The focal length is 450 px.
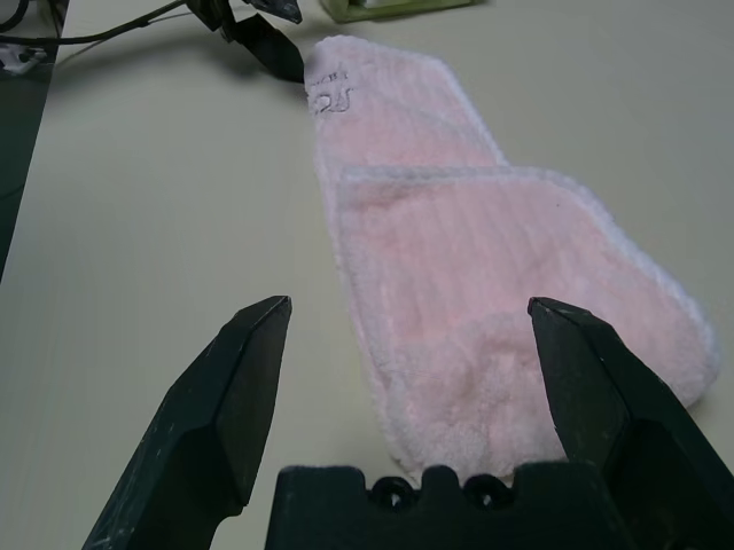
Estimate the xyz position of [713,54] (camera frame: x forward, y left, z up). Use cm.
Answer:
(42.6, -33.3, 21.1)

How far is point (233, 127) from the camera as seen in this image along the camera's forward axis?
0.330 metres

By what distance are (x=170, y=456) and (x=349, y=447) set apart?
0.386ft

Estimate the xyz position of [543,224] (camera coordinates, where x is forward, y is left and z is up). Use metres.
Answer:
(0.227, -0.091, 0.026)

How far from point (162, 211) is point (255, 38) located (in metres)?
0.186

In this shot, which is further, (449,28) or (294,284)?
(449,28)

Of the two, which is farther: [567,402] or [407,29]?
[407,29]

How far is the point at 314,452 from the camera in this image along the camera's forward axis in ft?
0.577

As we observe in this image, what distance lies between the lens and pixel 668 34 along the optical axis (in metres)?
0.455

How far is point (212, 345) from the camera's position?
9.4 centimetres

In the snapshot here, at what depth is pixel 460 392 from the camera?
0.173 m

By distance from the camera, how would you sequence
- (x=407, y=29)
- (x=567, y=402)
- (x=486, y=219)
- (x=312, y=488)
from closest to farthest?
(x=312, y=488) < (x=567, y=402) < (x=486, y=219) < (x=407, y=29)

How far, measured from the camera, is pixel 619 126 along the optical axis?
13.30 inches

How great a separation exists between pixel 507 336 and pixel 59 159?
0.308 metres

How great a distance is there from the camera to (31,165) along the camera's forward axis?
298 mm

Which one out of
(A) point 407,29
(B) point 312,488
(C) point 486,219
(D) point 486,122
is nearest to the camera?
(B) point 312,488

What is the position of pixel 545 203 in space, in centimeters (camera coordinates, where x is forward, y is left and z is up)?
(23.4, -9.5, 3.8)

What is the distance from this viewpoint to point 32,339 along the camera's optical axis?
8.19 inches

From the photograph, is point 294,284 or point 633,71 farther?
point 633,71

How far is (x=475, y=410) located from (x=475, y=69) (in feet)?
1.063

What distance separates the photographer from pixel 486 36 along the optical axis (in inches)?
17.38

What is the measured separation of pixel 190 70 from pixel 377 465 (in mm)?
369

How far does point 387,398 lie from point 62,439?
0.426 feet
